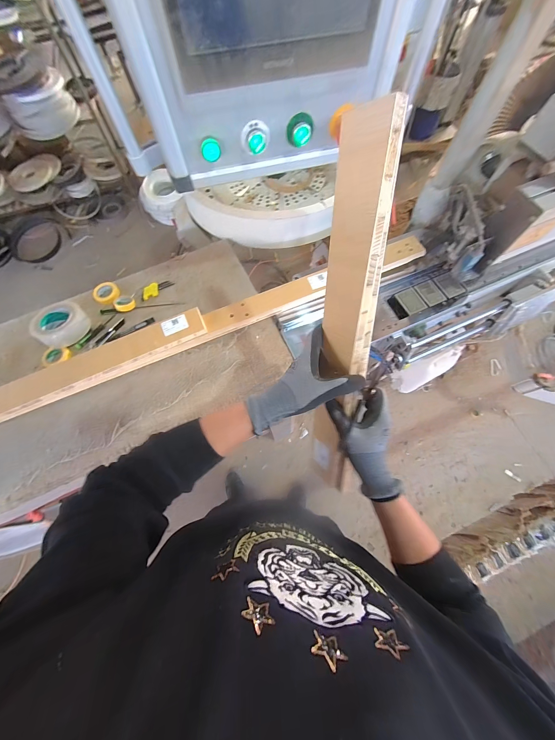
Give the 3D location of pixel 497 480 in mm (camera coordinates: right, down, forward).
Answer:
(1238, 622, 1474)

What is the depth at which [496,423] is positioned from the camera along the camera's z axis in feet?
5.234

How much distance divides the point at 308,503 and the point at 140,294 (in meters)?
1.255

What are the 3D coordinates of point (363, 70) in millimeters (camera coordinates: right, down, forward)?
(121, -419, 369)

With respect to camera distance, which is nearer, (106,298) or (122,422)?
(122,422)

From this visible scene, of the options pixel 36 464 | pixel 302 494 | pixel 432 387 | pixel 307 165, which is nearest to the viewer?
pixel 307 165

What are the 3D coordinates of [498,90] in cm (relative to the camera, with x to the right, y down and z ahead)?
(43.7, -55.1, 51.9)

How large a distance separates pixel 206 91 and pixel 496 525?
988 millimetres

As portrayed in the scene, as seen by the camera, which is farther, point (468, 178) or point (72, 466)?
point (468, 178)

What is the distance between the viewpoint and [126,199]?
216.1cm

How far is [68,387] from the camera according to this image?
0.591 metres

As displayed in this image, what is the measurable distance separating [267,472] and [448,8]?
2968mm

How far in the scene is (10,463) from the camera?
614mm

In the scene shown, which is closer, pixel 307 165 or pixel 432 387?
pixel 307 165

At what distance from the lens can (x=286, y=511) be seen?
75.7 cm

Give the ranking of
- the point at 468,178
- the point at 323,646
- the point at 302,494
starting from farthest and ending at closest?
1. the point at 302,494
2. the point at 468,178
3. the point at 323,646

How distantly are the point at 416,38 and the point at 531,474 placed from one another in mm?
2697

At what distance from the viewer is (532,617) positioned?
49.42 inches

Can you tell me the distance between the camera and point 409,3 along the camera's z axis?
1.058 ft

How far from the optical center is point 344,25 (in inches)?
12.87

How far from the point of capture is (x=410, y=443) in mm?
1574

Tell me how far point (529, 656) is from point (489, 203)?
1905 mm

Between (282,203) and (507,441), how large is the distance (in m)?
1.807
